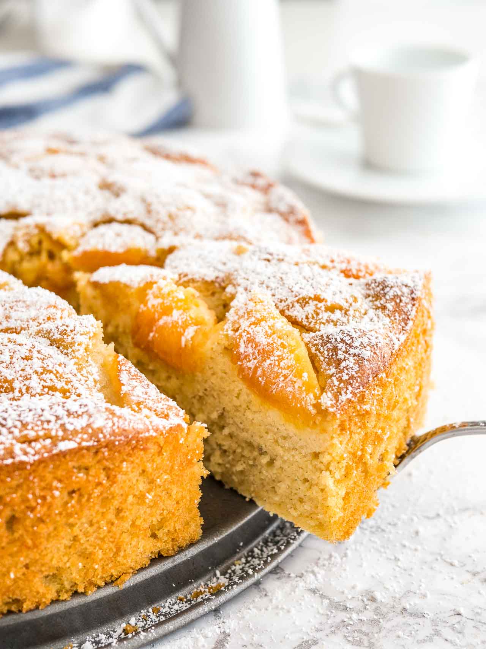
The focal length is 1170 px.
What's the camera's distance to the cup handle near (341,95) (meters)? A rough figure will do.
Looks like 0.66 meters.
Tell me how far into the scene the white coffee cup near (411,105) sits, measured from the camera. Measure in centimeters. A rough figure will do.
Roughly 60 centimeters.
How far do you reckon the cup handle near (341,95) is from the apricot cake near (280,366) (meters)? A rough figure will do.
Roughly 0.29 meters in a straight line.
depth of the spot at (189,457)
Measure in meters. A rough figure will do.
Roughly 0.39 meters.
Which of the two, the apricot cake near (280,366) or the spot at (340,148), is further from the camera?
the spot at (340,148)
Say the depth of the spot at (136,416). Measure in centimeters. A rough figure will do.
It's roughly 38 centimeters from the lens.
